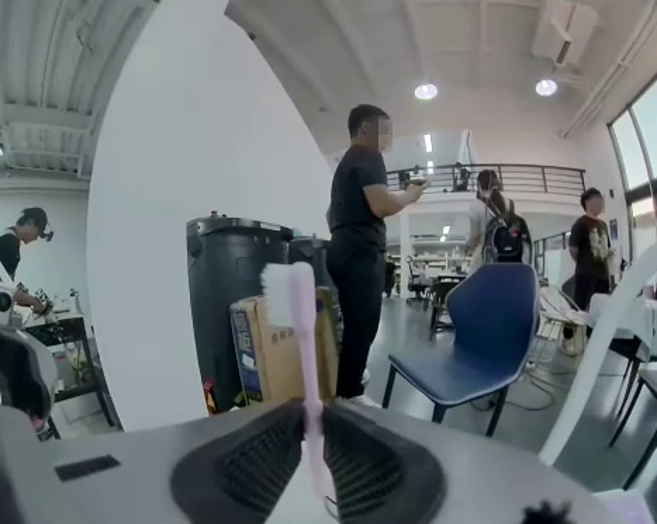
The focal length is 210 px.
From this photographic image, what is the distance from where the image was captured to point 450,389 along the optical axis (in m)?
0.54

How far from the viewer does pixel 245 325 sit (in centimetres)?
73.4

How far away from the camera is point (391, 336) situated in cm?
241.3

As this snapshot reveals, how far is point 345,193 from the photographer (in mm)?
984

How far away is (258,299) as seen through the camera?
2.441 ft

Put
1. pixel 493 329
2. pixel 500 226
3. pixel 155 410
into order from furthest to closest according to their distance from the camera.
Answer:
pixel 500 226 > pixel 493 329 > pixel 155 410

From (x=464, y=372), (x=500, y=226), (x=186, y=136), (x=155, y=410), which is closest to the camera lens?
(x=155, y=410)

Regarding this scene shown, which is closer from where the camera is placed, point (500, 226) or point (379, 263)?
point (379, 263)

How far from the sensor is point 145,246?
0.41 m

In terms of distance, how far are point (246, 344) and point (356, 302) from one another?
0.53 metres

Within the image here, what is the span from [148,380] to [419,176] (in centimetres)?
655.3

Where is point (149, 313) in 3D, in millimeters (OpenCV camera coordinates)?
(-435, 114, 408)

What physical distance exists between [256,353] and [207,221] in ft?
1.92

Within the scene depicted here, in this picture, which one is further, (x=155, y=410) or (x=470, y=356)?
(x=470, y=356)

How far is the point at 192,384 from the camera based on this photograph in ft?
1.57

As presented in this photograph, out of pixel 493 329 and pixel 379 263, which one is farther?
pixel 379 263

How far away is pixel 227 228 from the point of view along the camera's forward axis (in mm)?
829

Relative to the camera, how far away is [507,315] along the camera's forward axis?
2.221 feet

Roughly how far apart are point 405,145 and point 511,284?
5.84 meters

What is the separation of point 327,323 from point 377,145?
1018 mm

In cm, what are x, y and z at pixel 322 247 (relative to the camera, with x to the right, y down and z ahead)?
(-4.2, -10.9, 163.5)

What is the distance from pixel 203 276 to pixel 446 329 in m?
2.85

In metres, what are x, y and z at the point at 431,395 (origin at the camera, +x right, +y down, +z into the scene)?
(0.324, 0.400, 0.540)
